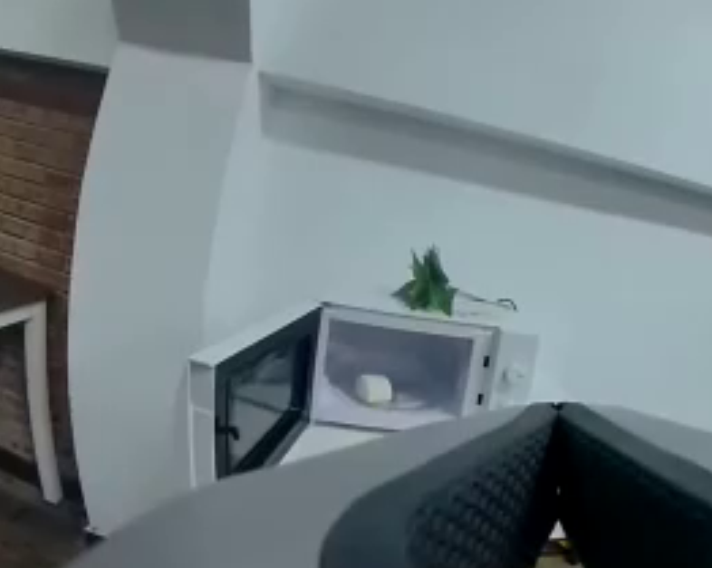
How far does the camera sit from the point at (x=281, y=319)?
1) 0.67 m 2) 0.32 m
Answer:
1
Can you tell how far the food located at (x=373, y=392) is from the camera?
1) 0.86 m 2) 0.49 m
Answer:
1
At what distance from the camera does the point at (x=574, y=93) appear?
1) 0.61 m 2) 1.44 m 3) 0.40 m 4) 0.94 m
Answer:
4
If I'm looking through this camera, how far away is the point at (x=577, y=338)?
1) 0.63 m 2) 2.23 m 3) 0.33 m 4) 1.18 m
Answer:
4
